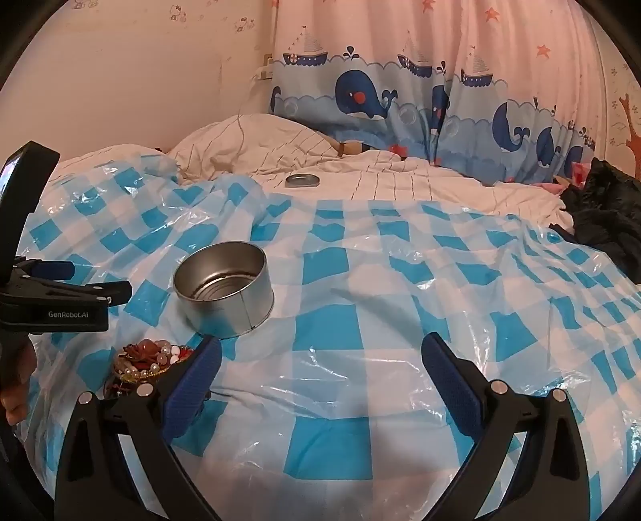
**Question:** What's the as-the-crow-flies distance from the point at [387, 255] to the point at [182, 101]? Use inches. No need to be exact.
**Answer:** 42 in

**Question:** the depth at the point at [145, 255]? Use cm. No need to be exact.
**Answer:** 28 cm

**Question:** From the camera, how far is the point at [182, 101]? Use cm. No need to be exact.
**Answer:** 74 cm

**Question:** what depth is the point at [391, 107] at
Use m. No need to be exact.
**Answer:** 0.84 m

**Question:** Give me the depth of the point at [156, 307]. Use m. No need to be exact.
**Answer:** 0.23 m

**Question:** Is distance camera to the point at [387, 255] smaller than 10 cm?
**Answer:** no

